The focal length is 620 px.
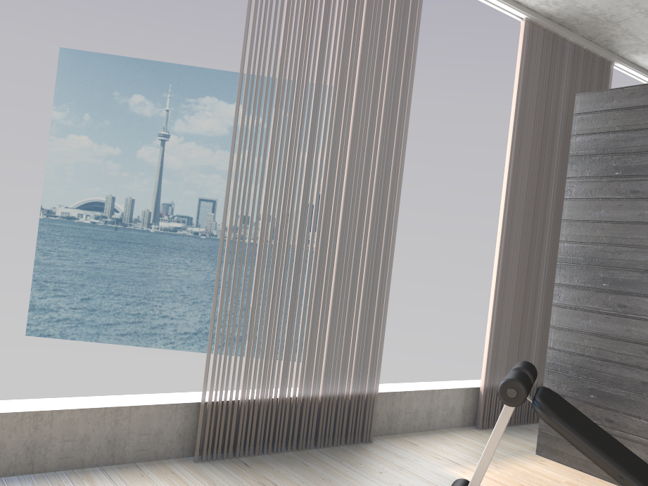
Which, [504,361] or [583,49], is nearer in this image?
[504,361]

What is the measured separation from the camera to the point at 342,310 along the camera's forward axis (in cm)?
335

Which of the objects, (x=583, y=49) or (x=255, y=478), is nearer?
(x=255, y=478)

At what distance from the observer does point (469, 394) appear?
13.6 feet

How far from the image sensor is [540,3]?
13.1 feet

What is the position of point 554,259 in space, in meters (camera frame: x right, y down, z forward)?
(1.65, 0.12, 4.48)

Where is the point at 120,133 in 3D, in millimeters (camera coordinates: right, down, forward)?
(-10399, -5575, 31720)

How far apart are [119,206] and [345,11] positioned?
3036 cm

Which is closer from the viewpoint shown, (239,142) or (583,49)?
(239,142)

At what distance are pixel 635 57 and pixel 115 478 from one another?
4547 millimetres

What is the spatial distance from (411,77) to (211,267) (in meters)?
29.5

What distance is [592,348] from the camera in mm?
3486

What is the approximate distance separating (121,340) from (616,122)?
1228 inches

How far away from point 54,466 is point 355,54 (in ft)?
8.00

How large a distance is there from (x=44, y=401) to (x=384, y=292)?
1.81 metres

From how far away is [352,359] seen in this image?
11.2 feet

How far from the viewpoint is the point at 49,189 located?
31.3 meters

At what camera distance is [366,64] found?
3353 millimetres

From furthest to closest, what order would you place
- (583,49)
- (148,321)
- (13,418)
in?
(148,321), (583,49), (13,418)

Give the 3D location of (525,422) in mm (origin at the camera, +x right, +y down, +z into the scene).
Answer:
(1407, 1255, 4389)

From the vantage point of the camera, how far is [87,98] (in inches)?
1241

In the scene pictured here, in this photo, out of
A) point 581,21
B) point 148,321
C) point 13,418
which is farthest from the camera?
point 148,321

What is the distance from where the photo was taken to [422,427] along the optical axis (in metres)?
3.89
